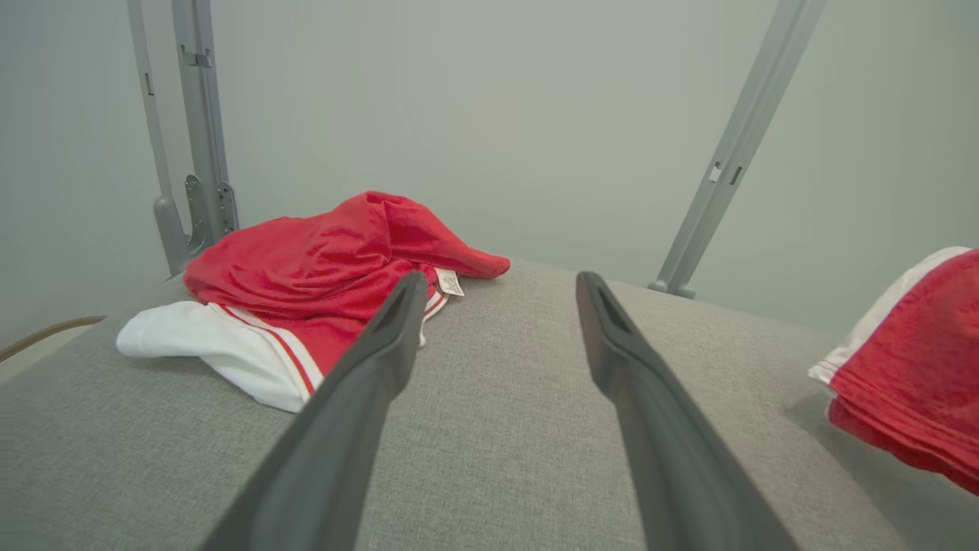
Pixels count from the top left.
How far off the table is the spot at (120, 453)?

It's 0.0 cm up.

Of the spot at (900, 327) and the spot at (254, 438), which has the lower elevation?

It's the spot at (254, 438).

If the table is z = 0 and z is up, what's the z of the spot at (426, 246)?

Its height is 4.9 cm.

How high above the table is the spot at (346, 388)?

It's 16.1 cm up.

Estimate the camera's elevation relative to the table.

It's 21.8 cm up.

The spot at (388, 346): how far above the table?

It's 16.2 cm up.

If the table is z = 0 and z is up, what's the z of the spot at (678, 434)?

It's 16.7 cm up.

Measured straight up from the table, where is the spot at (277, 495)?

Its height is 15.9 cm.

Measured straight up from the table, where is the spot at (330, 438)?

It's 16.0 cm up.

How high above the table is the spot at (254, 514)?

Its height is 15.9 cm.

